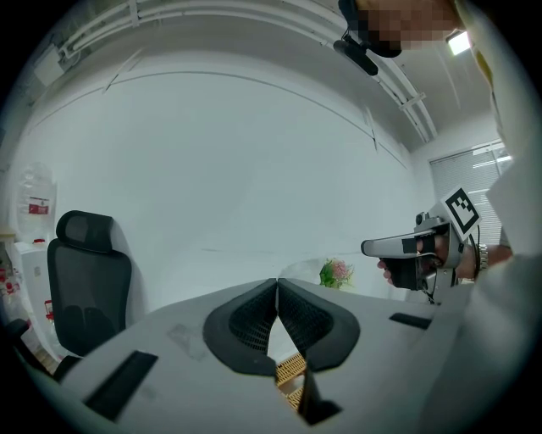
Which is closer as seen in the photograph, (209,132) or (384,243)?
(384,243)

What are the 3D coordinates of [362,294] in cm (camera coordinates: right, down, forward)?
(67.4, 58.7, 75.1)

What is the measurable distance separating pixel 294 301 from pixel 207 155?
625mm

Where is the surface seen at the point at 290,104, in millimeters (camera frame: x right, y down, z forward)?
(119, -728, 674)

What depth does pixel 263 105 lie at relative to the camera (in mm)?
613

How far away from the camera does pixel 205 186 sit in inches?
19.76

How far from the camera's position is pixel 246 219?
0.552 meters

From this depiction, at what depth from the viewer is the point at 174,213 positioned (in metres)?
0.454

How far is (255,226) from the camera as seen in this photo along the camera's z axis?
0.561 m

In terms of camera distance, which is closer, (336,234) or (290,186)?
(290,186)

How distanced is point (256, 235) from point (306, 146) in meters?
0.573

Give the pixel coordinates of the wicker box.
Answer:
(291, 370)

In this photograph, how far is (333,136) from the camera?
0.762 m

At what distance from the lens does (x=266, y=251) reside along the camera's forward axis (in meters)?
0.569

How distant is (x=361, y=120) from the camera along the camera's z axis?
3.125ft

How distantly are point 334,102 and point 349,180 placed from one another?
2.458ft

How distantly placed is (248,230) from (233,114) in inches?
23.93

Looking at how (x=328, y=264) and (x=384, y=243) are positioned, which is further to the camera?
(x=328, y=264)
